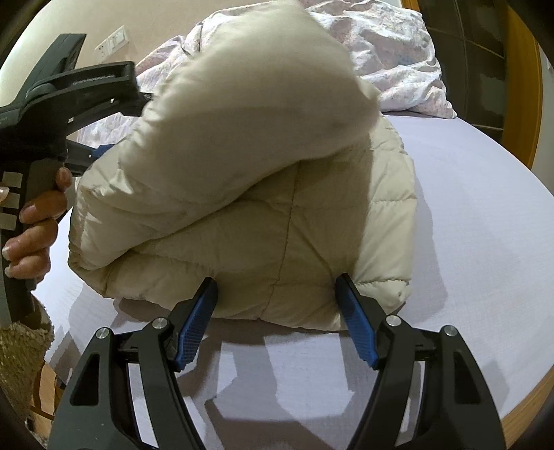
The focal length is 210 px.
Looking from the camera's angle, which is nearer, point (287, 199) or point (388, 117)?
point (287, 199)

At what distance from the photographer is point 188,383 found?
0.099 m

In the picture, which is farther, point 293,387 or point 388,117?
point 388,117

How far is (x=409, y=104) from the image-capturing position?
341mm

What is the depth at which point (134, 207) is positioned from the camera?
8.5 centimetres

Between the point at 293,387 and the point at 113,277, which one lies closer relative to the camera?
the point at 293,387

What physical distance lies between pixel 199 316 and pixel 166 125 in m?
0.079

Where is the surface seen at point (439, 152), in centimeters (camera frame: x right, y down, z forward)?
(23.3, -10.4, 22.6)

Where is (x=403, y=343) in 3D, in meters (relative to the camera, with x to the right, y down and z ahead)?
(0.044, 0.041, 0.056)

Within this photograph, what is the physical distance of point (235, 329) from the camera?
12.6 cm

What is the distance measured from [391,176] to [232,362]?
151mm

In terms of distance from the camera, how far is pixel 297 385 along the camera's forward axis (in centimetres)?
9.1

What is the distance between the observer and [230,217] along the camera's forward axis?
4.74 inches

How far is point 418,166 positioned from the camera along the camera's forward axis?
8.26 inches

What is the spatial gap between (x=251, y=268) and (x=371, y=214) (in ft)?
0.245

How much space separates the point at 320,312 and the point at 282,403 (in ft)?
0.189

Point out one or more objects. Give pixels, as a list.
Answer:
- cream puffer jacket (242, 194)
- lavender bed sheet (484, 221)

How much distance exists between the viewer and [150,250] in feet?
0.401
